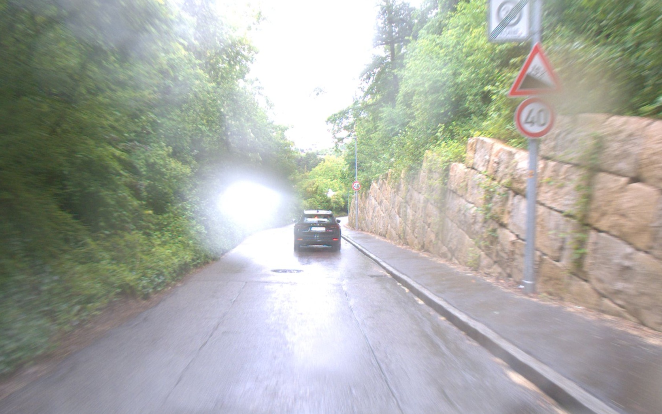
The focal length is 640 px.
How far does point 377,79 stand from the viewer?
52.0 m

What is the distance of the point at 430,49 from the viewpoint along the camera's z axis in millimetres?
9646

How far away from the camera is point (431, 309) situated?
33.5 ft

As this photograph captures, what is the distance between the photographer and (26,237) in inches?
330

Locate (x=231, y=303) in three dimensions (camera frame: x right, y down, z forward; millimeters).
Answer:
(-1629, 1505, 10463)

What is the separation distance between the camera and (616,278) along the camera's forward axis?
25.6 ft

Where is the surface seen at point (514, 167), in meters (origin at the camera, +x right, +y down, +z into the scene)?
(3.45, -0.70, 12.01)

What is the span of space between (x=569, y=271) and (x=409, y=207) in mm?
14907

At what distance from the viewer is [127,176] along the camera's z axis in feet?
45.2

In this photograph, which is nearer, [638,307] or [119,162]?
[638,307]

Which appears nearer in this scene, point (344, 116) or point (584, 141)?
point (584, 141)

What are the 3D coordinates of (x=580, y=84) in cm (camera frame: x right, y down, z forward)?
(430, -202, 1105)

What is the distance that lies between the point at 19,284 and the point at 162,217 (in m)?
7.12

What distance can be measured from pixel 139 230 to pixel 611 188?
8719 millimetres

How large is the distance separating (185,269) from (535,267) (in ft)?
26.5

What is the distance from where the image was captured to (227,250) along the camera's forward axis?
21.8 meters

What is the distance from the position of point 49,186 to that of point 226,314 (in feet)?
13.1

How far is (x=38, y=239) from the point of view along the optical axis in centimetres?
914

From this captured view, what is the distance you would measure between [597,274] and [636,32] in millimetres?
3074

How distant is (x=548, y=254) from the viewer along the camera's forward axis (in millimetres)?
9921

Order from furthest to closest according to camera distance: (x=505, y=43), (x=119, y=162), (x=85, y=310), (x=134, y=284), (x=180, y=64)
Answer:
(x=180, y=64) → (x=119, y=162) → (x=134, y=284) → (x=505, y=43) → (x=85, y=310)

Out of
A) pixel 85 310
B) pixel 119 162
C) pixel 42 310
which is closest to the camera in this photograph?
pixel 42 310
